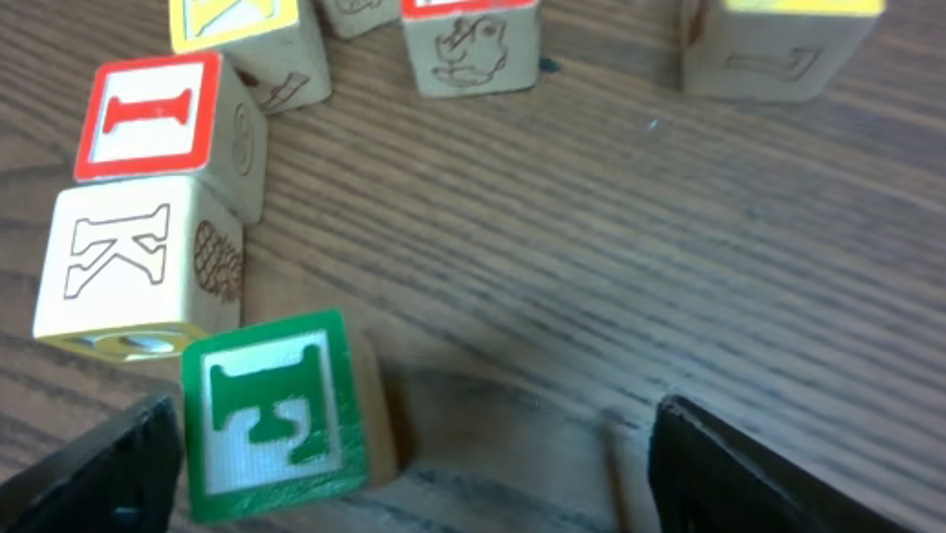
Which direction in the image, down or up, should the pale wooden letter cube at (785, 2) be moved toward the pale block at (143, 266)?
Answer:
down
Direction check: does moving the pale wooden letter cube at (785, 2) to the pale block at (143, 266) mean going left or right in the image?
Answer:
left
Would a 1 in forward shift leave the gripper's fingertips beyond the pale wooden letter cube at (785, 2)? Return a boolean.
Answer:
False
